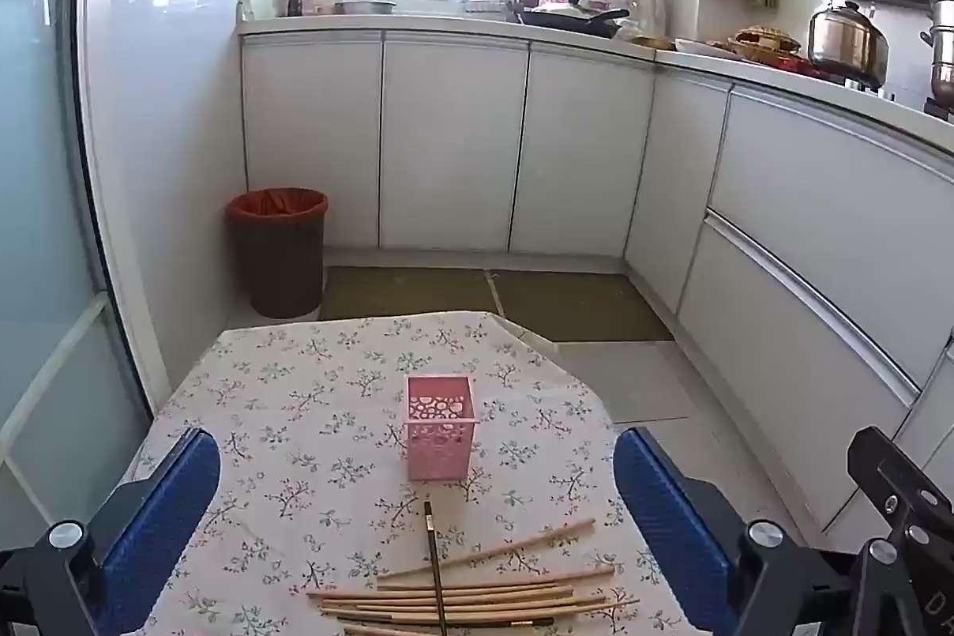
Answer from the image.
(1) Does the part of the floral cloth located at [316, 504] fall inside the right half of the frame?
Solution: no
(2) Looking at this photo directly, which side of the picture is the floral cloth located at [316, 504] on, right or left?
Solution: left
